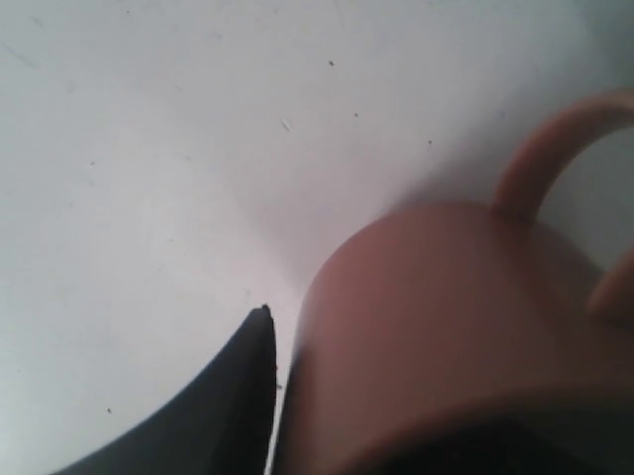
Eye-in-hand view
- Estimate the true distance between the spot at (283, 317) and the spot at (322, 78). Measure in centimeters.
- 7.0cm
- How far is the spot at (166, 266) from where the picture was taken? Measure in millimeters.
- 146mm
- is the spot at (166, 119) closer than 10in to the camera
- yes
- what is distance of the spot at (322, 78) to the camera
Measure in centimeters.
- 13.2cm
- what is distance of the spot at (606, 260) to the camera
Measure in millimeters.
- 136mm
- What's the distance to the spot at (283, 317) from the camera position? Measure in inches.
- 5.8in
